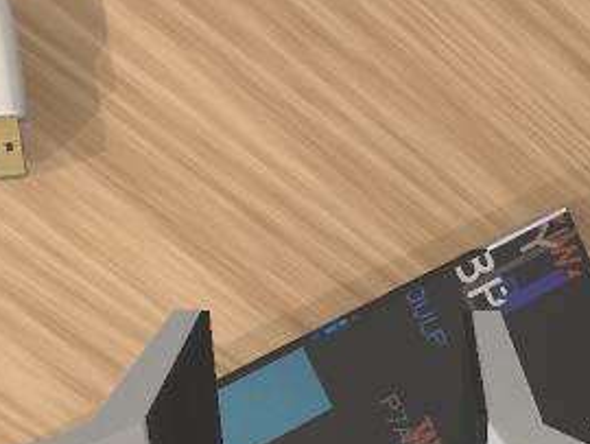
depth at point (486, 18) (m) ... 0.22
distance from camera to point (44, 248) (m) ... 0.20
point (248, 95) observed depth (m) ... 0.21
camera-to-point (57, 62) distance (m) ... 0.20
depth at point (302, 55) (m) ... 0.21
